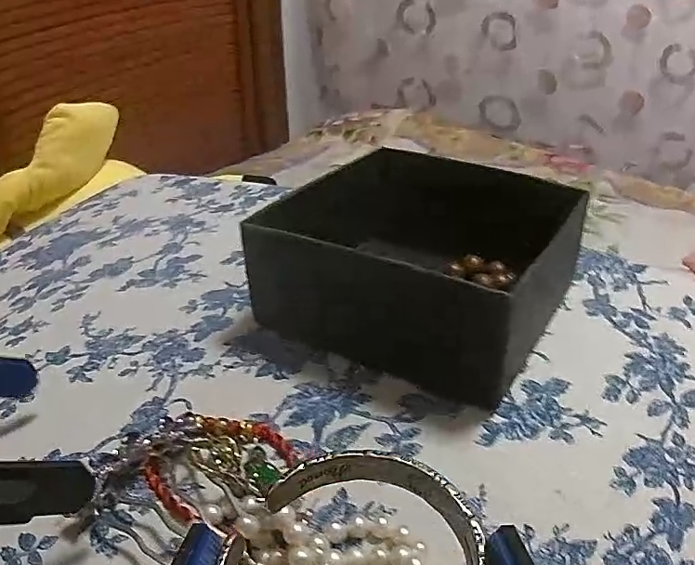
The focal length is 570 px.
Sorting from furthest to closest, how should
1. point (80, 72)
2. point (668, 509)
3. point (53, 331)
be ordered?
point (80, 72), point (53, 331), point (668, 509)

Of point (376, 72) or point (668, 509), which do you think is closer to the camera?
point (668, 509)

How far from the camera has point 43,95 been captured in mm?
870

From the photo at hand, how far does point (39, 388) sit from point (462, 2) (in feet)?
6.85

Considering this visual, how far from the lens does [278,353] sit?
0.26m

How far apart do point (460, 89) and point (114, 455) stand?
212.4cm

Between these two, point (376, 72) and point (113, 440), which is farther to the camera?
point (376, 72)

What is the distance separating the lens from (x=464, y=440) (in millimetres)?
211

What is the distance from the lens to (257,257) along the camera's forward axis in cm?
25.9

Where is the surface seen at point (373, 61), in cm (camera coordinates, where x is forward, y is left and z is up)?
(220.3, -10.3, 90.1)

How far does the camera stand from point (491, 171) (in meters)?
0.31

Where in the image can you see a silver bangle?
(473, 551)

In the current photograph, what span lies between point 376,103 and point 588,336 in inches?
84.97

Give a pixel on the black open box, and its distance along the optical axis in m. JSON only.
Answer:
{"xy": [413, 291], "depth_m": 0.217}

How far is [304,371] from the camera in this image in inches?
9.93

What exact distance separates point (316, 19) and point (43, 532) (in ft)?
7.77

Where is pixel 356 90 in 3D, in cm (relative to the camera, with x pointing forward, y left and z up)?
(229.9, -3.5, 80.6)

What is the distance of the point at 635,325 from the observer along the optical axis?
274 mm

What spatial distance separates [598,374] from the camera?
242 mm
